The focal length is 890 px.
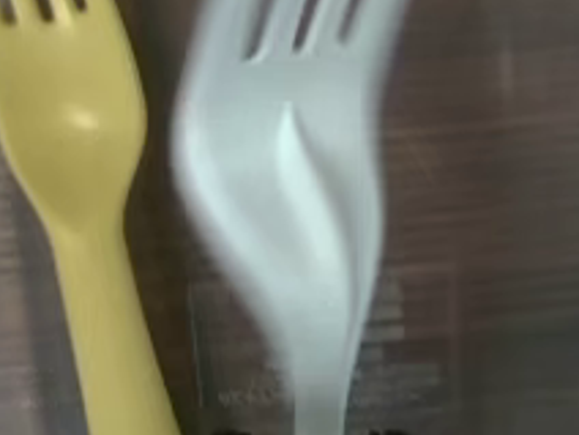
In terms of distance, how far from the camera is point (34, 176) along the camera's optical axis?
0.487 ft

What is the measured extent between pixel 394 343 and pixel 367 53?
5.5 cm

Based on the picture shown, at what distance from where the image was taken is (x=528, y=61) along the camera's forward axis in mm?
157

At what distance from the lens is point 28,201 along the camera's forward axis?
0.535 feet

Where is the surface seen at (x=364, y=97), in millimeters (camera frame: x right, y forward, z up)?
(14, 157, 22)

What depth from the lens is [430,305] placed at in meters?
0.17

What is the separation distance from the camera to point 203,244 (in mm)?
164

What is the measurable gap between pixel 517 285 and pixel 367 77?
0.160 feet

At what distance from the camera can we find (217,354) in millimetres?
170

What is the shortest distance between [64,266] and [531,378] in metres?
0.09

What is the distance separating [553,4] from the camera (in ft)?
0.51

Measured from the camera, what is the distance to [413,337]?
0.555 feet

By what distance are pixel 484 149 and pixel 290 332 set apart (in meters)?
0.05

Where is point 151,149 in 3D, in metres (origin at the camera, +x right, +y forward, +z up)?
(-0.024, 0.159, 0.012)

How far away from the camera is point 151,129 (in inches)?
6.22

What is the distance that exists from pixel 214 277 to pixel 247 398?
25 millimetres

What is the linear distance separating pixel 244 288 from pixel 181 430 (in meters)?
0.03

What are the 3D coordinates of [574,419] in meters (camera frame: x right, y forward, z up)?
(0.056, 0.174, -0.039)
